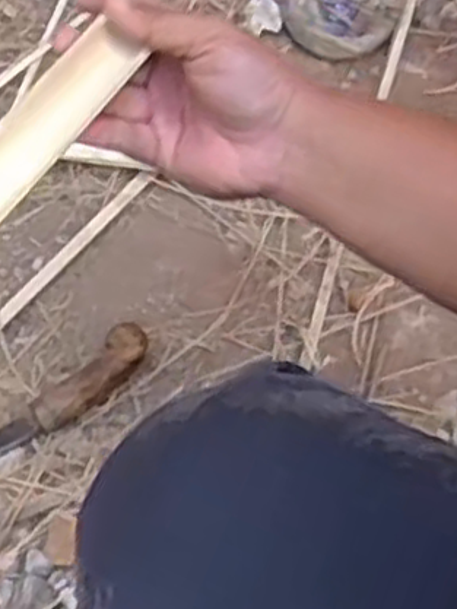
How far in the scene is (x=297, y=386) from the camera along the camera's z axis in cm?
43.6

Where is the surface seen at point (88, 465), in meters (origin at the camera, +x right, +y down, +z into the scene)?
(-0.123, 0.140, 0.855)

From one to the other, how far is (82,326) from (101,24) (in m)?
0.47

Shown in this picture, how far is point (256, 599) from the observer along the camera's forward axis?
380 millimetres

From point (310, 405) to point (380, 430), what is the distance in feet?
0.10

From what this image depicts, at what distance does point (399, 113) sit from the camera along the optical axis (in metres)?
0.48

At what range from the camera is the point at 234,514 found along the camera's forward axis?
1.292 ft

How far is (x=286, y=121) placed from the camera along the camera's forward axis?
19.01 inches

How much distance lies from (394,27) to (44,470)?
59.7 cm

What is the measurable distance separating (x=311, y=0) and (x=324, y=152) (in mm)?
650

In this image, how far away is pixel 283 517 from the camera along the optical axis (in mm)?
392

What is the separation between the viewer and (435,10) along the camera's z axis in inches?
42.29

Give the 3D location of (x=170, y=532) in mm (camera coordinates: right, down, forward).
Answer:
(-24, 90, 391)

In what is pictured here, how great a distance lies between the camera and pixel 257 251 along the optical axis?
93.4 centimetres

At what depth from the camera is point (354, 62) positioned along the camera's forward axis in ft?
3.42

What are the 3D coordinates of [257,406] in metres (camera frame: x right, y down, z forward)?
(0.011, 0.042, 0.410)
